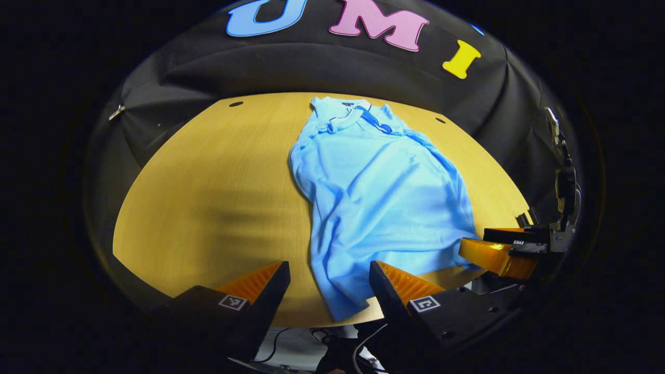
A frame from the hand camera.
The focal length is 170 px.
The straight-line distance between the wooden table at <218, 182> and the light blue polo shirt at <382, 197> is 9.4 in.
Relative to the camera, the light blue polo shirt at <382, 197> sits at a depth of 8.4 in.
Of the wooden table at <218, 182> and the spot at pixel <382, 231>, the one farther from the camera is the wooden table at <218, 182>.
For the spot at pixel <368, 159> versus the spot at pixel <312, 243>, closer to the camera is the spot at pixel <312, 243>.
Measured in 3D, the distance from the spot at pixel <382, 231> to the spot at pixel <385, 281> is 3.4 in.
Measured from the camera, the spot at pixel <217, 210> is 6.9 in away.
